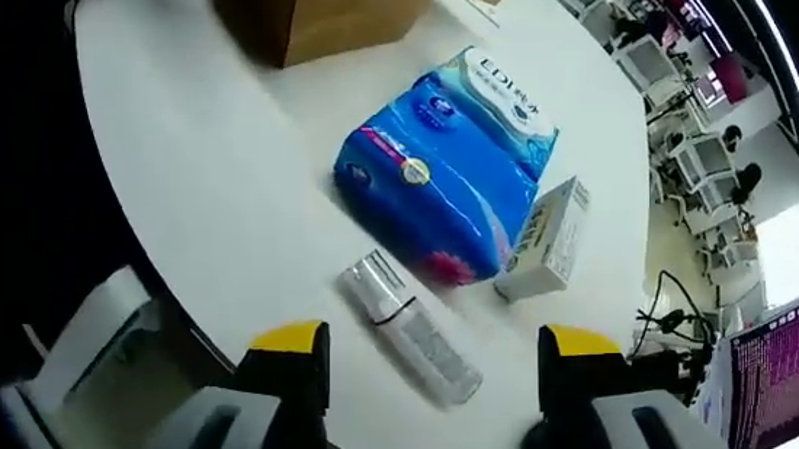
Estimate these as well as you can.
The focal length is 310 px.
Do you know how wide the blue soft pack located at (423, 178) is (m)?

0.131

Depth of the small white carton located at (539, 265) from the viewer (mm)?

210

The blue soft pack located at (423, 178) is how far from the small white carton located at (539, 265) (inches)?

4.3

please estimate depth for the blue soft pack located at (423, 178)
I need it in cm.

19.3

